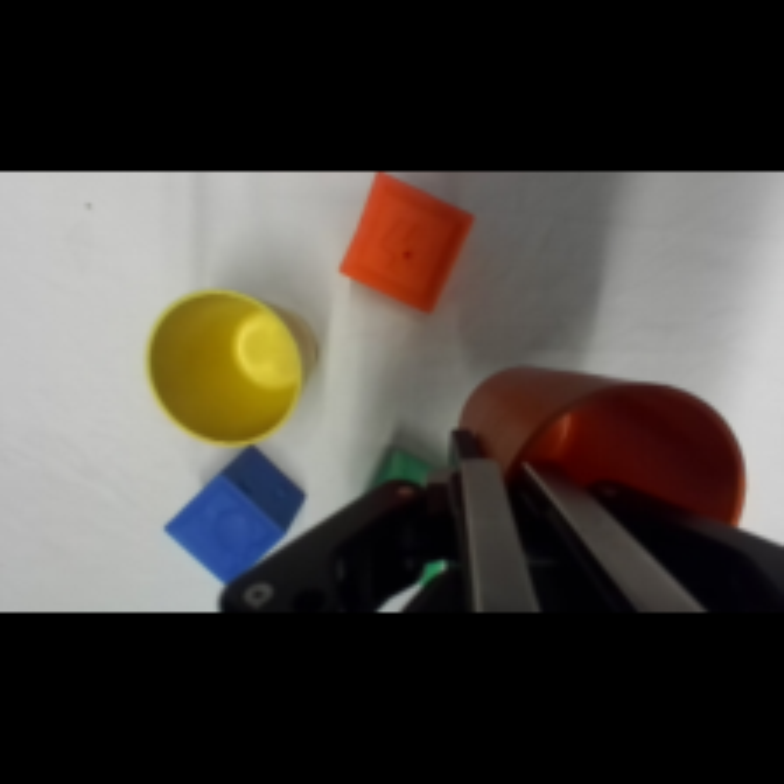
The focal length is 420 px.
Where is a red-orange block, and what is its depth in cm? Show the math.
Position in the image: (407, 243)
Opposite edges: (361, 224), (450, 265)
Apparent span = √((450 - 361)² + (265 - 224)²) = 98 px
Real span ≈ 5.1 cm
Depth = focal length × real span / apparent span = 420 × 5.1 / 98 = 21.9 cm
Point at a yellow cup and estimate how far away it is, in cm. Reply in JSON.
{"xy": [225, 365], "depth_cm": 27.5}
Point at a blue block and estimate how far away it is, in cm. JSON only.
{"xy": [236, 512], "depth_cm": 25.9}
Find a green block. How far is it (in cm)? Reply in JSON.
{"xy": [407, 467], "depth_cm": 27.4}
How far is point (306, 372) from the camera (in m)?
0.23
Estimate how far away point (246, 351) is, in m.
0.28
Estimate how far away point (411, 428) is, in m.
0.29
